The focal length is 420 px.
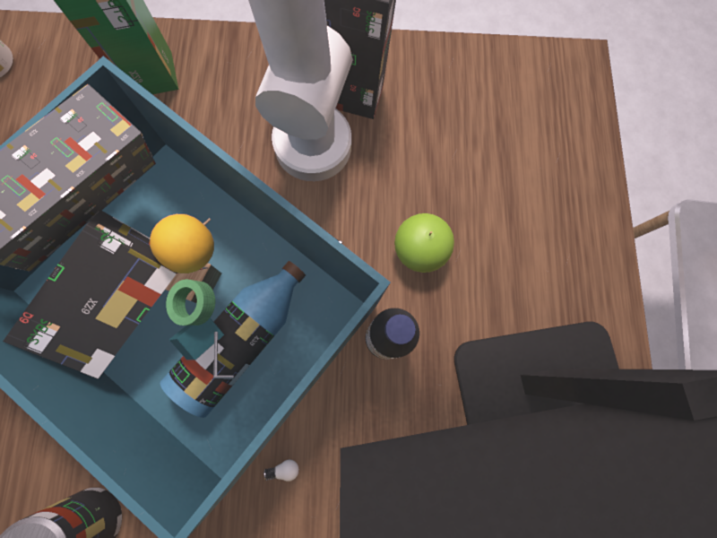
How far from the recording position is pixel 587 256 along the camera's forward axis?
606mm

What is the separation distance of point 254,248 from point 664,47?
1.815 meters

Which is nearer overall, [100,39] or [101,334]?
[101,334]

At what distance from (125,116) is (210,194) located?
0.139m

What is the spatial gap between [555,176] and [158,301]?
60.5 centimetres

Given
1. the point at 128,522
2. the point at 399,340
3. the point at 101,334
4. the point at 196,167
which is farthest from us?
the point at 196,167

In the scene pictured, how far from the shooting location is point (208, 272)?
0.528m

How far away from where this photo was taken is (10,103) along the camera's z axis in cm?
62.3

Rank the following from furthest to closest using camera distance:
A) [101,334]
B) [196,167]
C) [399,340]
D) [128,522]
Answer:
[196,167]
[128,522]
[101,334]
[399,340]

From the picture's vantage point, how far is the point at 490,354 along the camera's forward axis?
1.831ft

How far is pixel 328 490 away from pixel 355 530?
36.0 cm

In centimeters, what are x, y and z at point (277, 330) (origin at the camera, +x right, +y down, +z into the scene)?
(-10.2, 7.7, 52.1)

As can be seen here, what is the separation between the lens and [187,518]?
39.1 cm

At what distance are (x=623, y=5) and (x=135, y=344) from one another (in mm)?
2017

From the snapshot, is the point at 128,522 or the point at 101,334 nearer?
the point at 101,334

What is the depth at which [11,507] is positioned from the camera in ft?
1.650

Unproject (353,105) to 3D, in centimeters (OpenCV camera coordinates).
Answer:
(-0.7, -24.4, 62.1)

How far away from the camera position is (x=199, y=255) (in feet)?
1.434

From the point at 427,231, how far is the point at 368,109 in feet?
0.738

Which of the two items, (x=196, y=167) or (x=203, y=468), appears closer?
(x=203, y=468)

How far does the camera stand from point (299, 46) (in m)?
0.389

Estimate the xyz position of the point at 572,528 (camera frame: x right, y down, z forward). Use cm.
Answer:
(8.5, 10.3, 16.4)

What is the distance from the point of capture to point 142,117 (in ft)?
1.792
